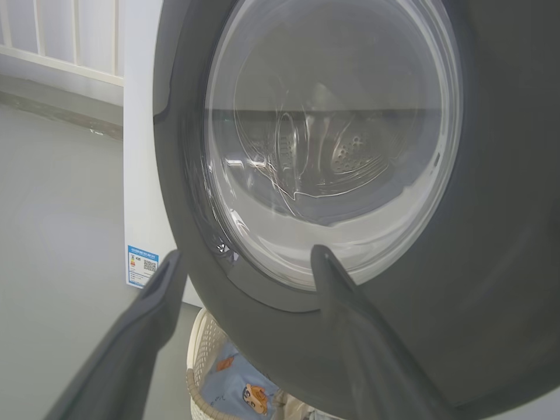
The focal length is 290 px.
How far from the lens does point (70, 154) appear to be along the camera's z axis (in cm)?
106.3

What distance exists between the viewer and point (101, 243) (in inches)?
28.46

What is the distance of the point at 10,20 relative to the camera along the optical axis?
46.94 inches

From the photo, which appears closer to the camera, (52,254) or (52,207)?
(52,254)

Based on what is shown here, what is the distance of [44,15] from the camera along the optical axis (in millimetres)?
1181

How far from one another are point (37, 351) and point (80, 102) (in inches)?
53.07

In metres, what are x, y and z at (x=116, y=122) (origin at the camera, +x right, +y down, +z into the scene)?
(-0.753, -0.404, 1.279)

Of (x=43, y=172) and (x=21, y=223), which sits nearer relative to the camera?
(x=21, y=223)

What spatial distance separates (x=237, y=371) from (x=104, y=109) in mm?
1432

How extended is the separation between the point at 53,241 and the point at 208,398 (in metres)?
0.57

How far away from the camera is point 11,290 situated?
53.5cm

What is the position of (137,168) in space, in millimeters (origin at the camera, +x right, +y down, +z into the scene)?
(-241, -70, 472)

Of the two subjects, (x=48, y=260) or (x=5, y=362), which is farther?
(x=48, y=260)

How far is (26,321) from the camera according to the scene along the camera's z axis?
493 millimetres

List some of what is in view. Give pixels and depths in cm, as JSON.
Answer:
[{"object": "white railing", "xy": [38, 29], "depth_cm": 120.3}]

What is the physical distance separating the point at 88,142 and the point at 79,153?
0.396 ft

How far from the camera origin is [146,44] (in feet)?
1.25

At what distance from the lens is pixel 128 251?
1.834 feet
